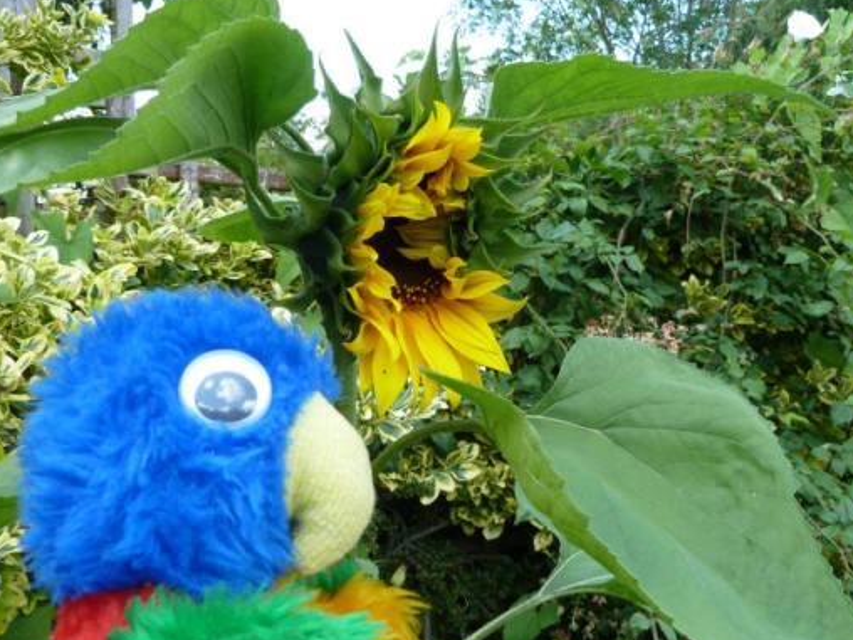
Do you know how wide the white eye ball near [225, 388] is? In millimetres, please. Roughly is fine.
The estimated width of the white eye ball near [225, 388] is 26 millimetres.
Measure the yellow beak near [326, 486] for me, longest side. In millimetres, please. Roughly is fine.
A ruler laid along the yellow beak near [326, 486] would read about 48 millimetres.
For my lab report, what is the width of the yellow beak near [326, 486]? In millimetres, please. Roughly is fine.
Side to side, the width of the yellow beak near [326, 486] is about 25 millimetres.
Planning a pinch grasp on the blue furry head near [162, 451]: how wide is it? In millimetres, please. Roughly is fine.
To grasp the blue furry head near [162, 451], the gripper must open about 80 millimetres.
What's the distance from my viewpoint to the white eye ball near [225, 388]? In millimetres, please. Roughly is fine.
Looking through the camera, the white eye ball near [225, 388] is about 376 millimetres away.
